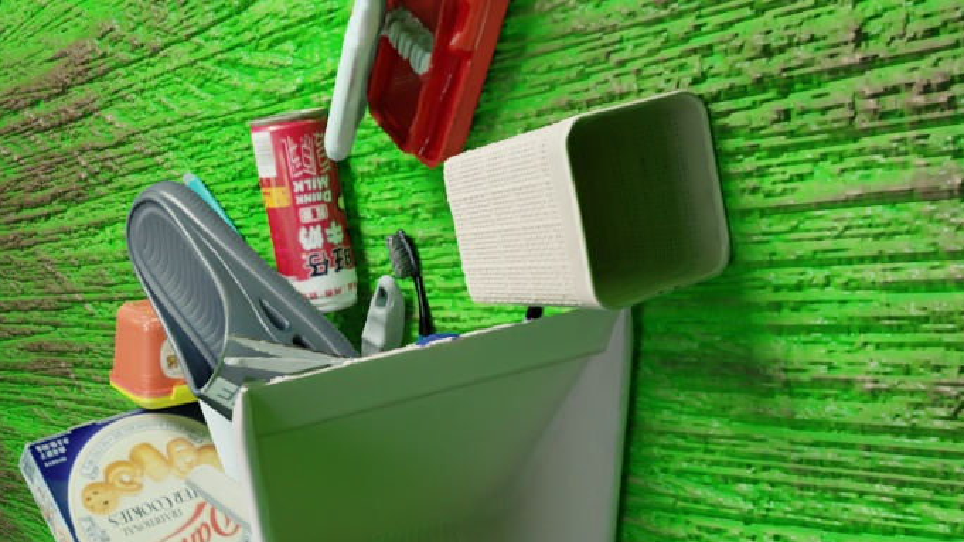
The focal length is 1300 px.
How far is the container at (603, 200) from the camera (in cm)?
64.6
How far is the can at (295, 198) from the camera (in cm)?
88.0
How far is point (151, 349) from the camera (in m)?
1.046
